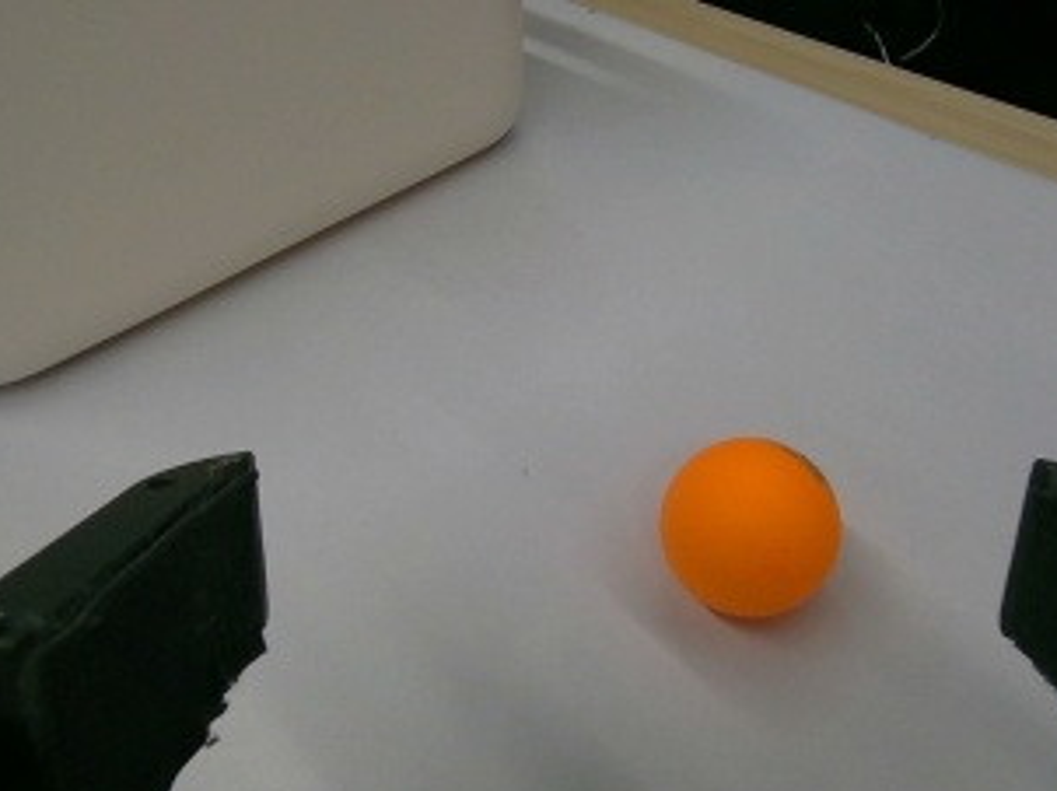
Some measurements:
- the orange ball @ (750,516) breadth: 3.8 centimetres
